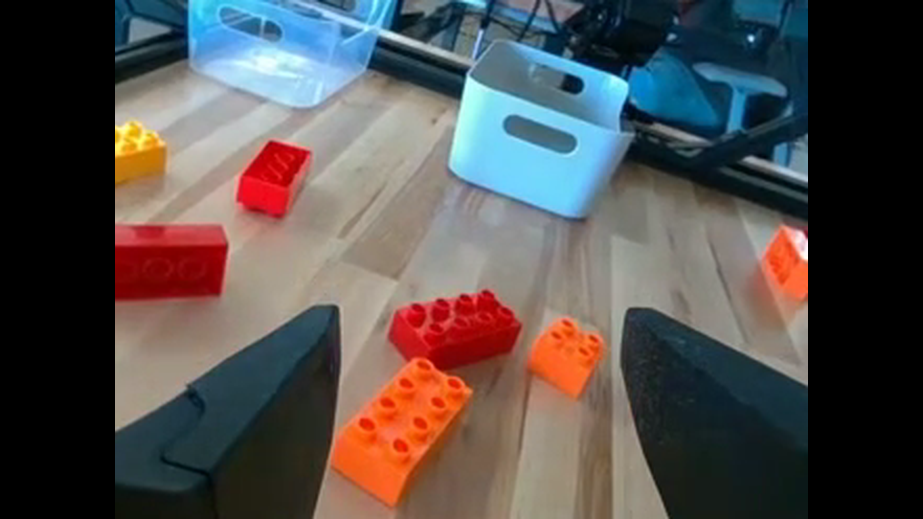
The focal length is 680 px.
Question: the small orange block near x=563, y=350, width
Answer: about 3.4cm

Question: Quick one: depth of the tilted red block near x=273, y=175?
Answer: about 42.8cm

